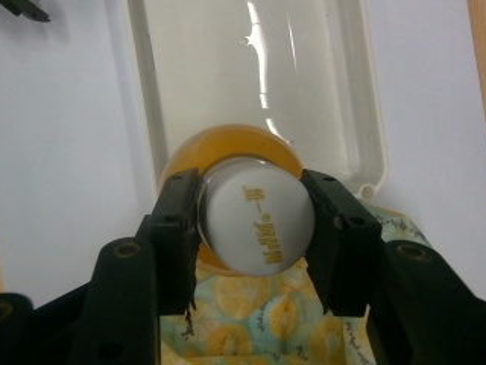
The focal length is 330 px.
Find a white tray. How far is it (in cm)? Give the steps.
Position in the image: (260, 64)
Edge pixels: (145, 99), (377, 99)
Size in pixels = 377 - 145 = 232 px
Physical size ≈ 20.6 cm
Distance from the camera = focal length × physical size / size in pixels = 330 × 20.6 / 232 = 29.3 cm
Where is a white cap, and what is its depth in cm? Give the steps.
Position in the image: (255, 207)
Edge pixels: (199, 215), (313, 215)
Size in pixels = 313 - 199 = 114 px
Physical size ≈ 3.1 cm
Distance from the camera = focal length × physical size / size in pixels = 330 × 3.1 / 114 = 9.0 cm
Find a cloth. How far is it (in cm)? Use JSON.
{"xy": [260, 323], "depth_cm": 31.4}
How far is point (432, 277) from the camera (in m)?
0.063
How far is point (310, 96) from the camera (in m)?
0.316
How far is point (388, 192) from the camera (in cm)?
33.4
